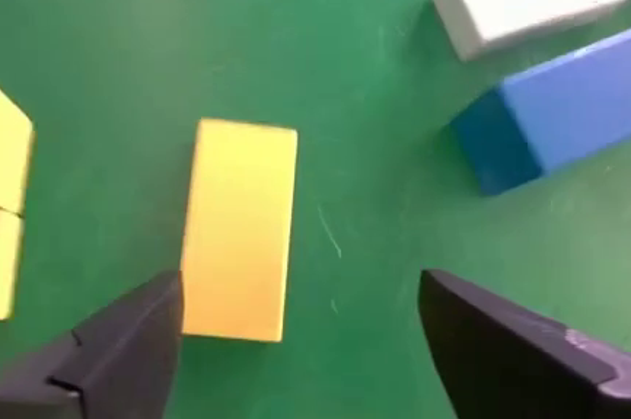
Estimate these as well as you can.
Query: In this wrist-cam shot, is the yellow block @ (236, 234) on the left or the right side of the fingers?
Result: Left
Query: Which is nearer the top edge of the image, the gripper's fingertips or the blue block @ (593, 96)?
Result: The blue block @ (593, 96)
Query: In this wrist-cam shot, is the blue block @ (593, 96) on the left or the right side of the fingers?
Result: Right
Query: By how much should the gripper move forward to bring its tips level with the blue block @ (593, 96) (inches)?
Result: 1.5 in
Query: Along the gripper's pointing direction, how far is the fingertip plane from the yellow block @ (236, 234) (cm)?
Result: 1.6 cm
